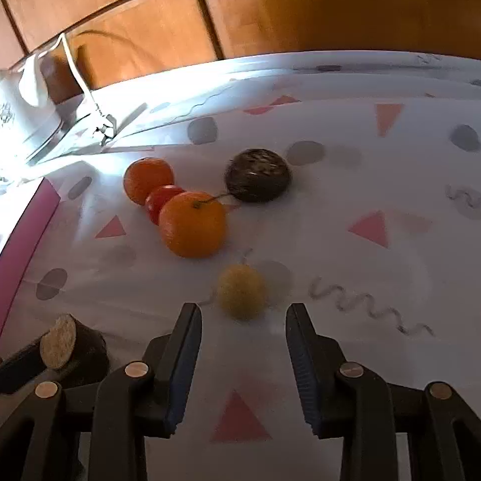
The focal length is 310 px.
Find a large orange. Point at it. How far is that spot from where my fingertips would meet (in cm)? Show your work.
Where the fingertips would meet: pixel (244, 314), depth ≈ 12.9 cm
Large orange: pixel (192, 226), depth ≈ 16.8 cm
Forward = object depth − fingertip depth = 16.8 − 12.9 = 3.9 cm
Right of the fingertips ≈ -2.8 cm
Down from the fingertips ≈ -3.8 cm
Straight-line distance = √(forward² + right² + down²) = √(3.9² + (-2.8)² + (-3.8)²) = 6.1 cm
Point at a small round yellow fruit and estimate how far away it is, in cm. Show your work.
Pixel: (239, 287)
Edge pixels: (241, 264), (241, 320)
Apparent span = 320 − 264 = 56 px
Physical span ≈ 2.8 cm
Distance = focal length × physical span ÷ apparent span = 310 × 2.8 ÷ 56 = 15.5 cm
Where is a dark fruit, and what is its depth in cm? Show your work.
Pixel: (259, 175)
Edge pixels: (224, 175), (291, 175)
Apparent span = 291 − 224 = 67 px
Physical span ≈ 4.5 cm
Distance = focal length × physical span ÷ apparent span = 310 × 4.5 ÷ 67 = 20.8 cm
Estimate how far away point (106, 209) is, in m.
0.237
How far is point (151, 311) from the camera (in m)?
0.165
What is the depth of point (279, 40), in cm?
33.1
